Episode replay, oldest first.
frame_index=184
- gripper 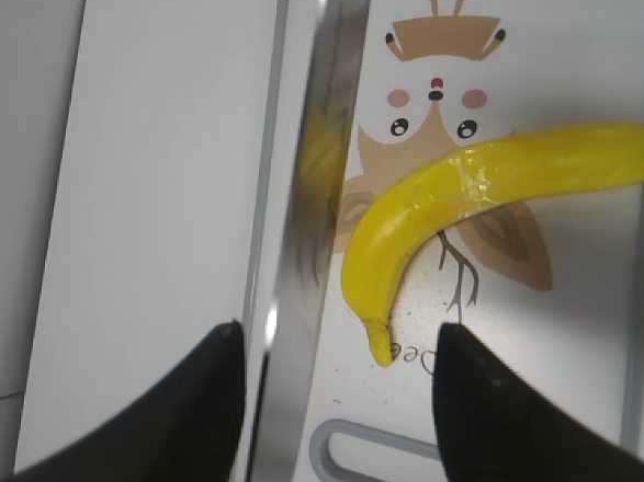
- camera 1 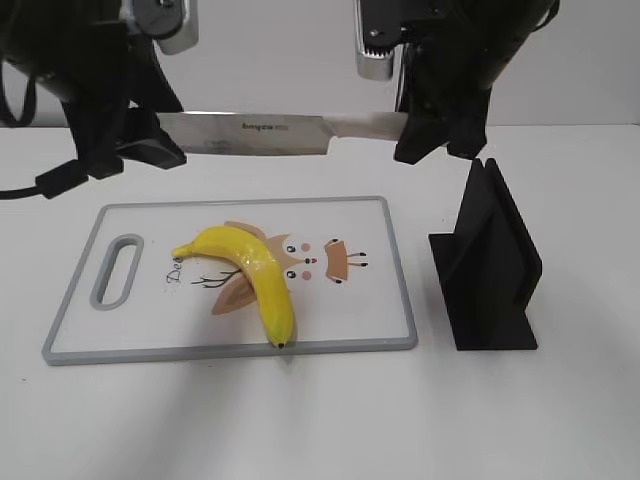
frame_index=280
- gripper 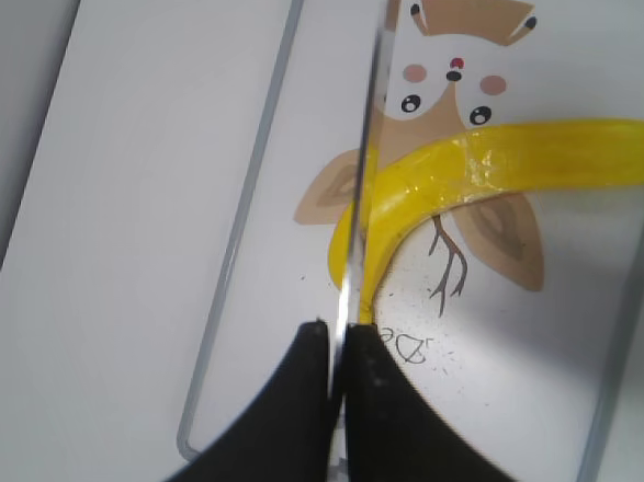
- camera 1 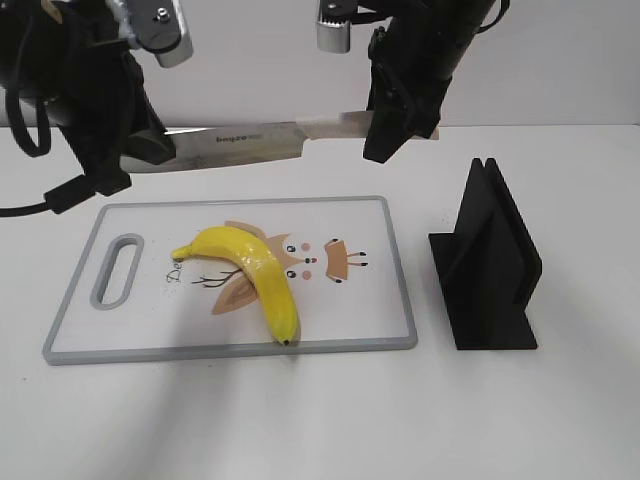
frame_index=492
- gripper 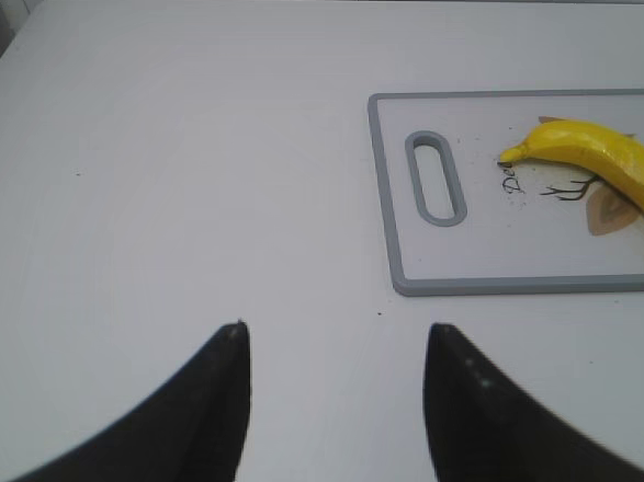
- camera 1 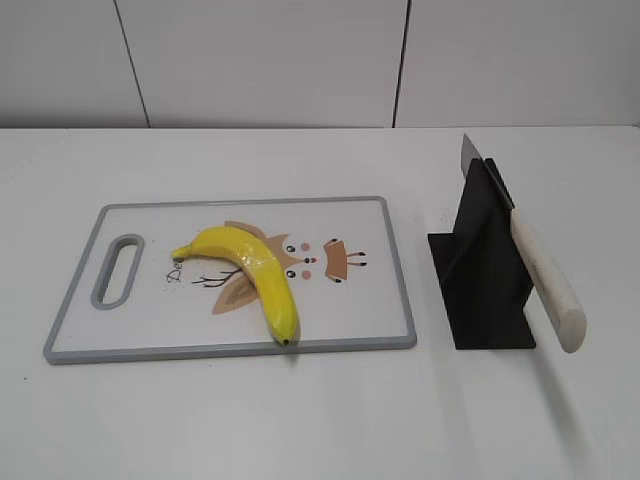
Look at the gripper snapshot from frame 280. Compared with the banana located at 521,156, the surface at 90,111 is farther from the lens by 14.3 cm.
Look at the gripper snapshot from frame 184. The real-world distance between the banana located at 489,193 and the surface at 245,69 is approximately 18.9 cm.
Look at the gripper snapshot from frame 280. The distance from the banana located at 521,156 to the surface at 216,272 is 19.5 cm.
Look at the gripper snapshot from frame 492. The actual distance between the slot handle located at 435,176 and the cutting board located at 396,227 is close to 7.1 cm.
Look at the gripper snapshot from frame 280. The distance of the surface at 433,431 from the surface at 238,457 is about 2.8 cm.
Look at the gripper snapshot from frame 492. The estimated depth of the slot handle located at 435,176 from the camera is 46.3 cm.
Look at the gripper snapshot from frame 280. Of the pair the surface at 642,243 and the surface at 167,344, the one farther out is the surface at 167,344.
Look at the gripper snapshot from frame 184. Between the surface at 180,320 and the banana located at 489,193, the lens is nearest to the banana located at 489,193.
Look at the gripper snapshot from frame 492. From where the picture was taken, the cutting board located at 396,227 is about 42.4 cm away.
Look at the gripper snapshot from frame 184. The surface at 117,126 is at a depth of 40.4 cm.
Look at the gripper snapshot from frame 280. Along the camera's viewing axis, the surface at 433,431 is 7.8 cm out.
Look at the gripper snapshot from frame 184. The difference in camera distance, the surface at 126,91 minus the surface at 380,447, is 8.4 cm.
